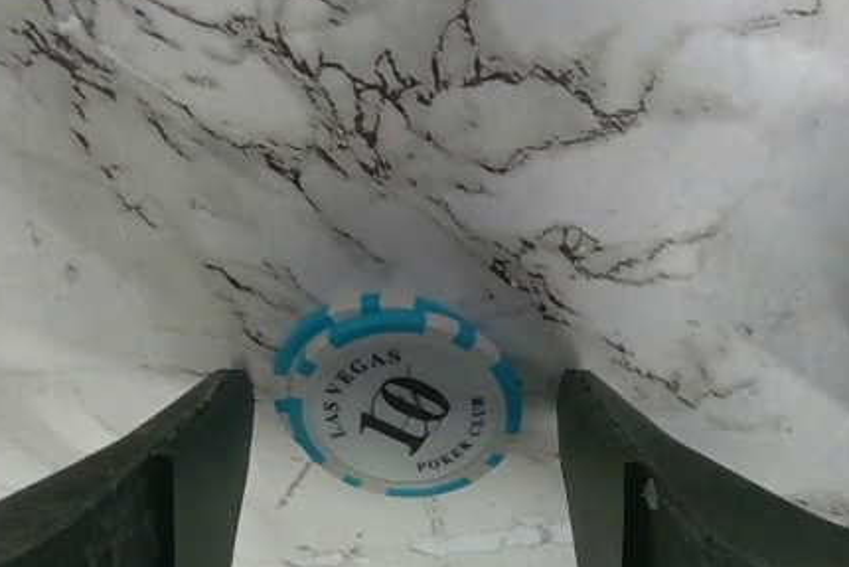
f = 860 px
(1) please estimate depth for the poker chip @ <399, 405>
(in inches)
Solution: It's about 6.0 inches away.
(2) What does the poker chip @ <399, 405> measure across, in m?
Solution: Close to 0.046 meters.
